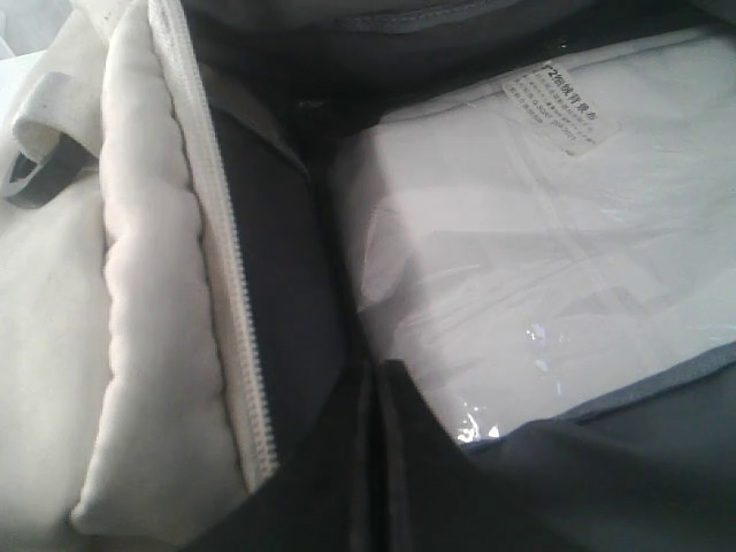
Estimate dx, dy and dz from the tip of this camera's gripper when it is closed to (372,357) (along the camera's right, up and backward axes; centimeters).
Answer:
(0.0, -0.6, -8.2)

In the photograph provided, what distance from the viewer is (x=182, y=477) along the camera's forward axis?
10.5 centimetres

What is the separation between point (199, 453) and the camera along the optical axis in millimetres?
108

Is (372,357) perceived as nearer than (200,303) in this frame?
No

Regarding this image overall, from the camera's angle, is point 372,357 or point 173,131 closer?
point 173,131

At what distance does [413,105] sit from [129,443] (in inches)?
8.14

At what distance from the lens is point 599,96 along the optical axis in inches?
10.08

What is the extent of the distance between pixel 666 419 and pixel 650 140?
0.123m

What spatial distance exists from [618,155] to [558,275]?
68 millimetres

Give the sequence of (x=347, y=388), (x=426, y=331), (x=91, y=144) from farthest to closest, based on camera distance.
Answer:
(x=426, y=331) → (x=91, y=144) → (x=347, y=388)

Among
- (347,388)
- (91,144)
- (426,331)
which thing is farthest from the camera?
(426,331)

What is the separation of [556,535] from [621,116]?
225mm

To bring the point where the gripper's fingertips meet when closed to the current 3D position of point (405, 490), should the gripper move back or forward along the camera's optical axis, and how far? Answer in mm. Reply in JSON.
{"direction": "back", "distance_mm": 48}

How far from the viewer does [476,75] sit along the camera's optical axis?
0.883 feet

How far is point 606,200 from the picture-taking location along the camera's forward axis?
0.220 meters

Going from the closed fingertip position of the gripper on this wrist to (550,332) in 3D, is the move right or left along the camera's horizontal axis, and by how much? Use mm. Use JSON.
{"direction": "right", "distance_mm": 60}

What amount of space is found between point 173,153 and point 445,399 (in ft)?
0.370

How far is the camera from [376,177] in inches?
9.72

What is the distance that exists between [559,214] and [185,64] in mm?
147

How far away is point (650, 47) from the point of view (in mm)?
270

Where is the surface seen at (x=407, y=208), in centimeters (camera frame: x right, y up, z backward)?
(1.7, 1.7, -23.2)

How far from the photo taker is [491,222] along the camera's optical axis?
22.0cm

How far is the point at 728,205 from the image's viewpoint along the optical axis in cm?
21.0

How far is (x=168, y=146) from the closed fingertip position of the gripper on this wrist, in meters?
0.073

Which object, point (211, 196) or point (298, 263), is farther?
point (298, 263)

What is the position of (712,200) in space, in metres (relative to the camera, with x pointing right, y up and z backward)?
(0.129, 0.019, -0.213)

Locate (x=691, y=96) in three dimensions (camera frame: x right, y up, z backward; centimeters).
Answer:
(14.2, 6.8, -25.0)
